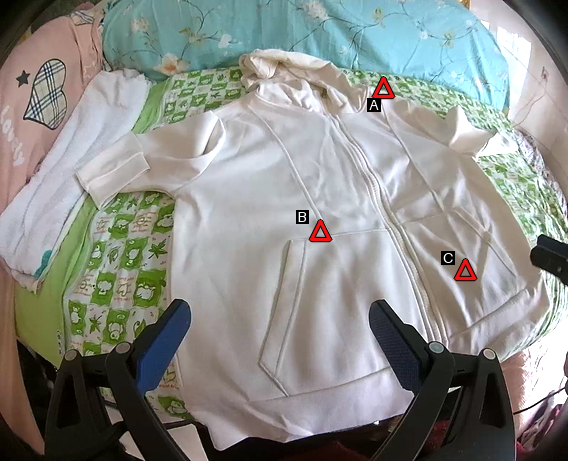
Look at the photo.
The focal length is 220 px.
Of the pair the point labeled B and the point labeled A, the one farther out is the point labeled A.
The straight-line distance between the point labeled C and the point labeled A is 495 millimetres.
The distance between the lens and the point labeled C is 197 millimetres.
